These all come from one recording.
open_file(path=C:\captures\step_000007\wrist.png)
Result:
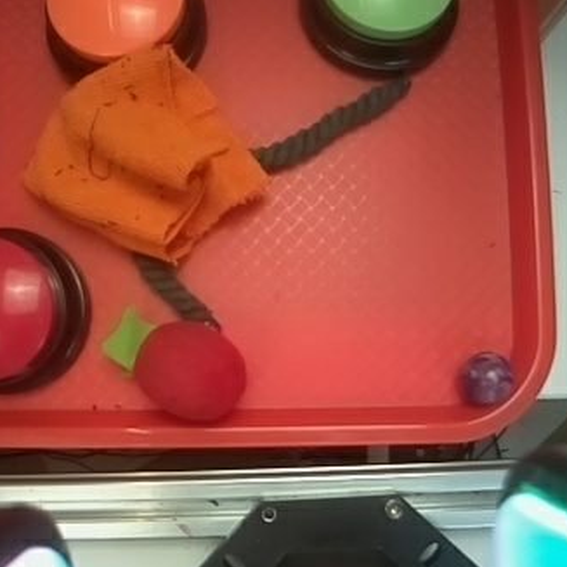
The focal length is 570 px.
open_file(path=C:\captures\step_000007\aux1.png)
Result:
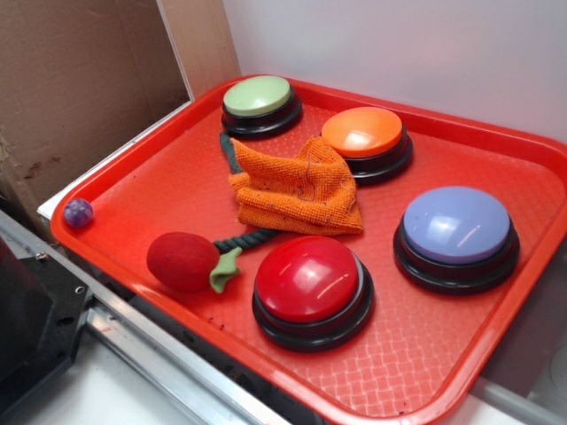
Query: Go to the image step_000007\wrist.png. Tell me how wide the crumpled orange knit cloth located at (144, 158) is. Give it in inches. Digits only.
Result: 3.7
